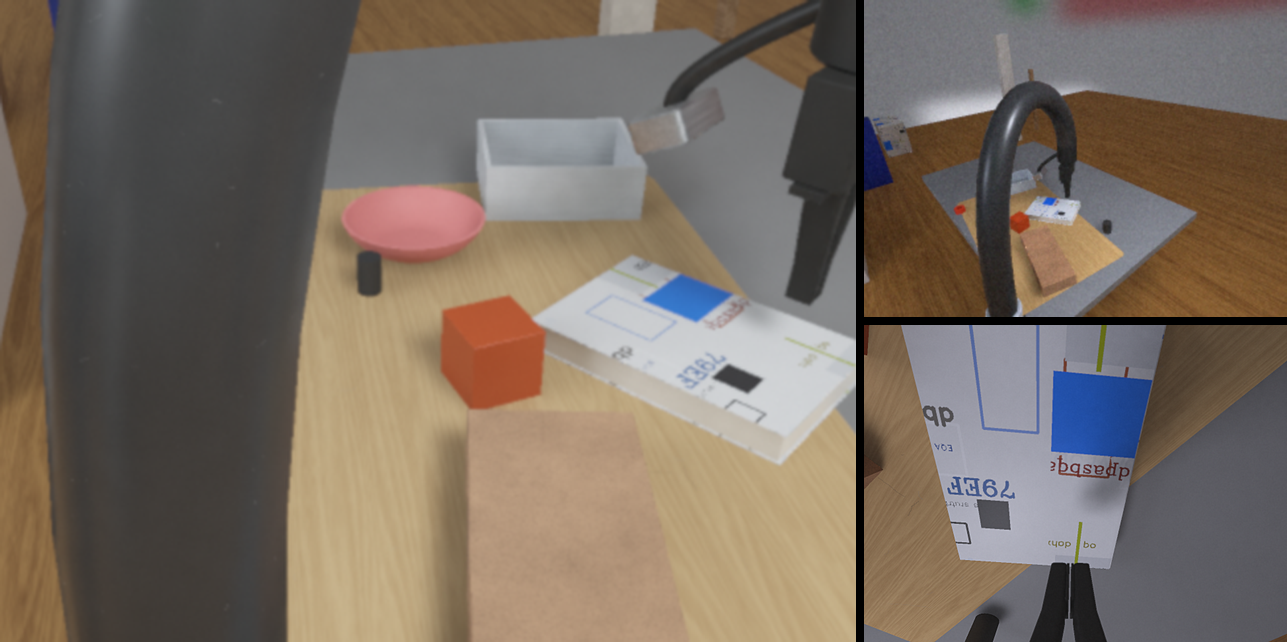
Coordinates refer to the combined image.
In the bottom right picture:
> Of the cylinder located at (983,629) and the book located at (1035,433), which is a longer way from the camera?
cylinder
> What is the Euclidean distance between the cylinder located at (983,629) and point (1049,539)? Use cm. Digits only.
16.7
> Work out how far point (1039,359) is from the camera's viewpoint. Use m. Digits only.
0.103
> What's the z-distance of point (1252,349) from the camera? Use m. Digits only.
0.119
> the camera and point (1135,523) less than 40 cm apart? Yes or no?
yes
